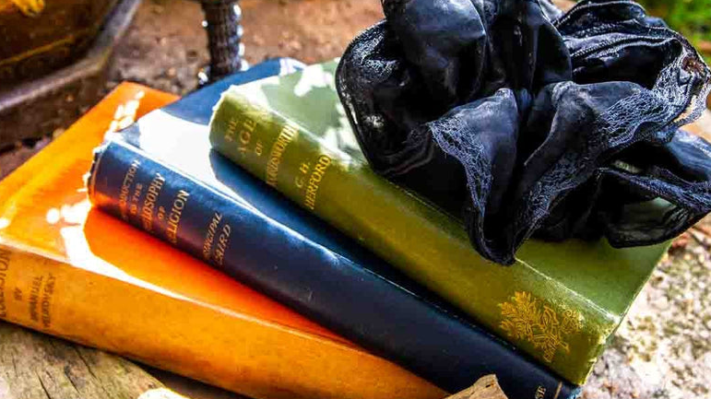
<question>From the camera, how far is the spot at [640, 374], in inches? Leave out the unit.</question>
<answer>15.2</answer>
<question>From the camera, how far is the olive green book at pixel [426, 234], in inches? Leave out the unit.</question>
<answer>12.7</answer>
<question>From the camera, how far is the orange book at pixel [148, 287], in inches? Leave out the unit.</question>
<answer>13.3</answer>
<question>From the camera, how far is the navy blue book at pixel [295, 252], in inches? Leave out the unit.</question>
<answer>13.2</answer>
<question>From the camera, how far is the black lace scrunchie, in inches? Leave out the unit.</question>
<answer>12.5</answer>
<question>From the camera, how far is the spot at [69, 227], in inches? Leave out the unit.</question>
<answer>14.3</answer>
